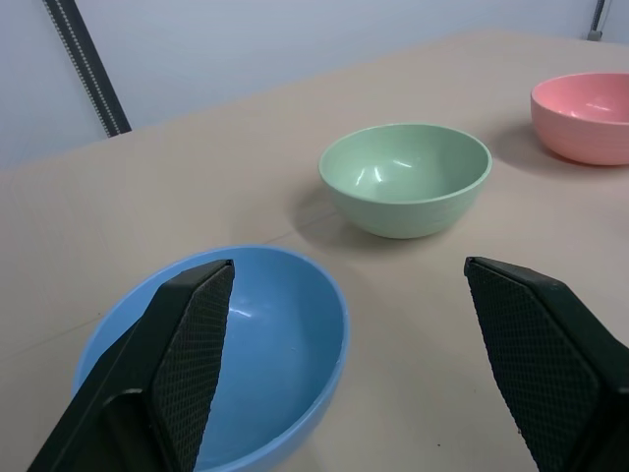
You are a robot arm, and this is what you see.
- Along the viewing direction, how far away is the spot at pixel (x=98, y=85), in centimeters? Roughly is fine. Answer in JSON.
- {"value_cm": 72}
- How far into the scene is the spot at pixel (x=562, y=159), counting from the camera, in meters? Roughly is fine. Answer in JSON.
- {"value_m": 0.38}
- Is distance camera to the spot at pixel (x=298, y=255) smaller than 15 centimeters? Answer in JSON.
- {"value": false}
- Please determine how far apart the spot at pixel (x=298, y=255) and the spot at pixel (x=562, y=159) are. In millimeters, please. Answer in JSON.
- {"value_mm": 304}
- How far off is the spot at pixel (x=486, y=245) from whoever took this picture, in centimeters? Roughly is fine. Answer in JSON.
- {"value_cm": 30}
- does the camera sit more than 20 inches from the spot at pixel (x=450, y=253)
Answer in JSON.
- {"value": false}
